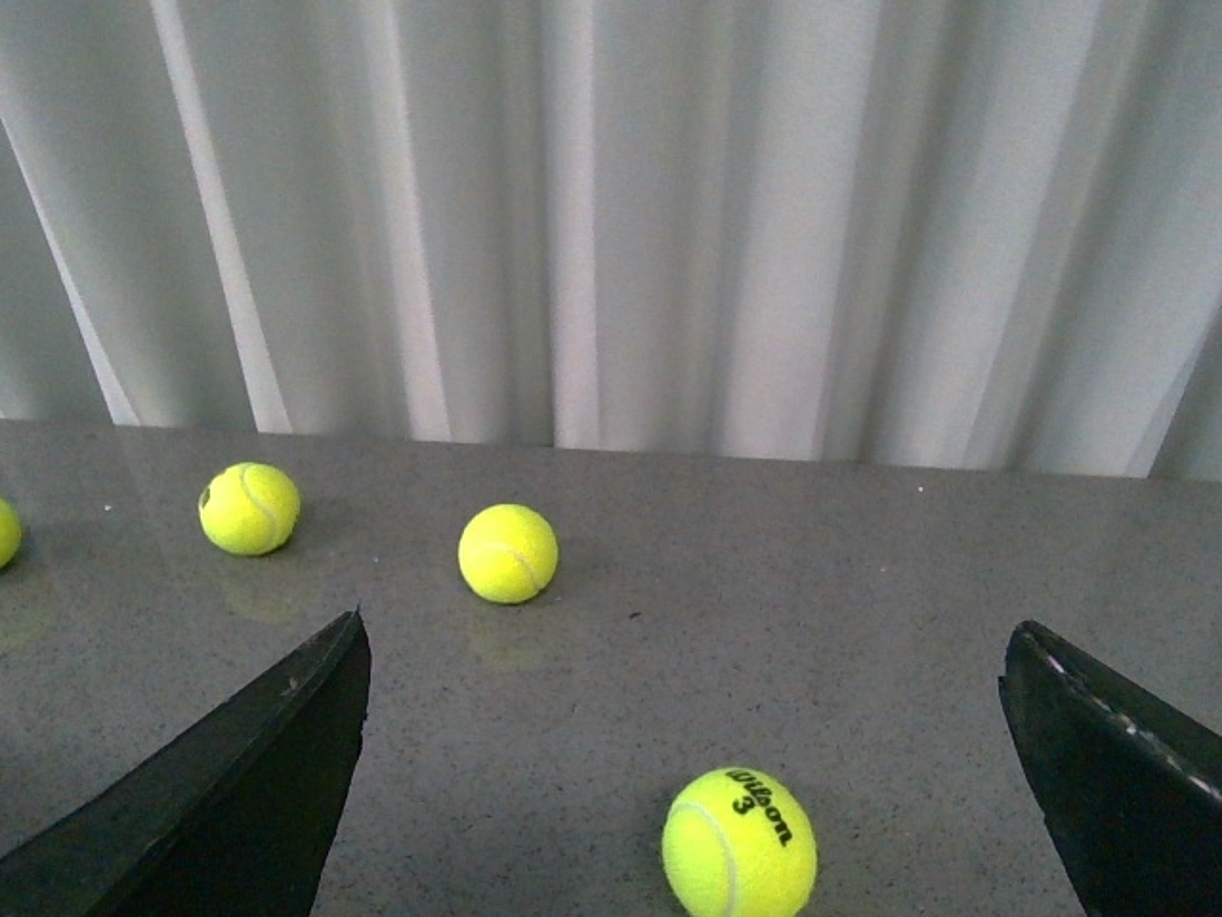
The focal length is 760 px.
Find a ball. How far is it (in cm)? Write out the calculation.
Pixel: (739, 858)
Opposite edges: (663, 842), (814, 842)
Apparent size = 814 - 663 = 151 px
Real size ≈ 6.6 cm
Depth = focal length × real size / apparent size = 760 × 6.6 / 151 = 33.2 cm
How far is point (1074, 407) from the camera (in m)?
0.709
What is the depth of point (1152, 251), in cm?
61.9
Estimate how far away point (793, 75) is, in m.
0.563
